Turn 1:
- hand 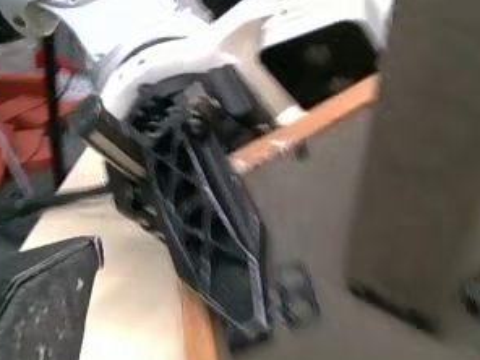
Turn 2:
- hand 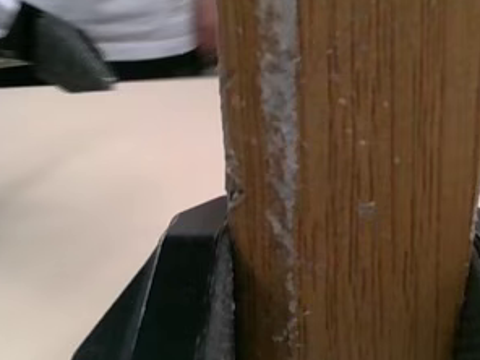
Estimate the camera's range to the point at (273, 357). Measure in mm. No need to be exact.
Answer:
Approximately 78 mm
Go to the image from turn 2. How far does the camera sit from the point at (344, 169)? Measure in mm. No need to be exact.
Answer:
Approximately 68 mm
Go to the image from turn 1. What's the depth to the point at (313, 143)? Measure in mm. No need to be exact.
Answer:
Approximately 216 mm
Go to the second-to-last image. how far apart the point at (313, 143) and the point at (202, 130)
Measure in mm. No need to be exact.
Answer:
Approximately 39 mm
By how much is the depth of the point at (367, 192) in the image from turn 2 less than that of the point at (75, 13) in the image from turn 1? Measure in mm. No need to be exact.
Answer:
220 mm
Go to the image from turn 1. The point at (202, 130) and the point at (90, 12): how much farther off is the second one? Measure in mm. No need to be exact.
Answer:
Approximately 63 mm
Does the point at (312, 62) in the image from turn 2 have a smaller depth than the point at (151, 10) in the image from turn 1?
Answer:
Yes
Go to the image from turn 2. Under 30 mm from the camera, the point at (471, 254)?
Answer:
No
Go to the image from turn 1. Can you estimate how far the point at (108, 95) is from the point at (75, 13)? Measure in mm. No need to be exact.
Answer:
Approximately 55 mm
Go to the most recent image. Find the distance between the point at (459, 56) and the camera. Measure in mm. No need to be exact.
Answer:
Approximately 65 mm
